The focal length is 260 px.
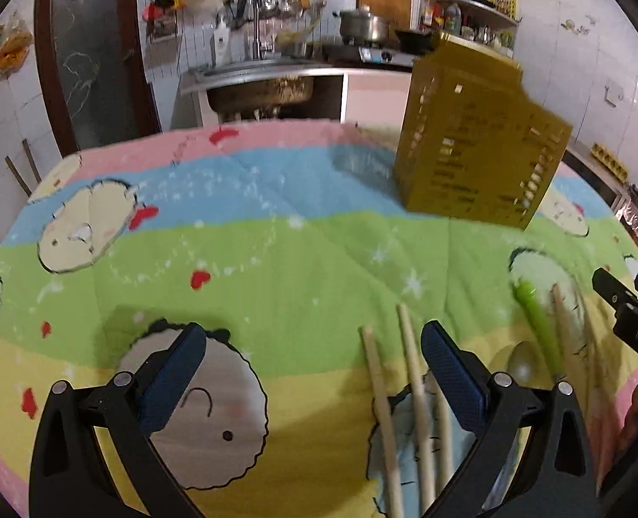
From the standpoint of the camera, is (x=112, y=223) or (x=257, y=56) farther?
(x=257, y=56)

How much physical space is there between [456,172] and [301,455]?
8.84 inches

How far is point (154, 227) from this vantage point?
18.8cm

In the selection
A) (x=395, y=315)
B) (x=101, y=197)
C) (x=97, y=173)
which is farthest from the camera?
(x=97, y=173)

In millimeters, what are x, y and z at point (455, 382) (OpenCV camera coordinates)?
(47, 43, 75)

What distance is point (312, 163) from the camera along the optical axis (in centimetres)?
25.3

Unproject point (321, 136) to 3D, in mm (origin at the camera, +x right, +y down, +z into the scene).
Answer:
(4, -149, 295)

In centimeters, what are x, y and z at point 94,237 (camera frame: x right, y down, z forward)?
(-20.8, -1.8, 17.7)

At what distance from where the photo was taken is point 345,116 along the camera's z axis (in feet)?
3.32

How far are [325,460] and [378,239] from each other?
0.15m

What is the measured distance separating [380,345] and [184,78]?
3.870ft

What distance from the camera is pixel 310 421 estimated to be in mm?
112

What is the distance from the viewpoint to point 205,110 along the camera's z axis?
858 millimetres

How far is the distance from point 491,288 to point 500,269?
26mm

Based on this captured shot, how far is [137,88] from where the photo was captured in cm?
89.6

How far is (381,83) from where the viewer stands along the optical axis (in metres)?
0.98

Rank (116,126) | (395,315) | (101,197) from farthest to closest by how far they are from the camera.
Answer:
(116,126), (101,197), (395,315)

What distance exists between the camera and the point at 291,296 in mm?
158

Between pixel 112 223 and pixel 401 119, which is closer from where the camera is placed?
pixel 112 223

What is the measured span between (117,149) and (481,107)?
459 mm

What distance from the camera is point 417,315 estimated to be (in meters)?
0.15

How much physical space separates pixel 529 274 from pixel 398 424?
0.17 m
